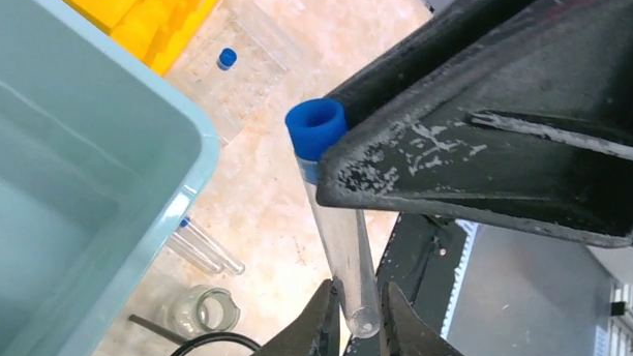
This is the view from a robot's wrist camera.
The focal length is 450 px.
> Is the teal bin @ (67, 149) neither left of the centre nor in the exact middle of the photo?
No.
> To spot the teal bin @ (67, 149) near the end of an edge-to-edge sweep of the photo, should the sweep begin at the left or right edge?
Right.
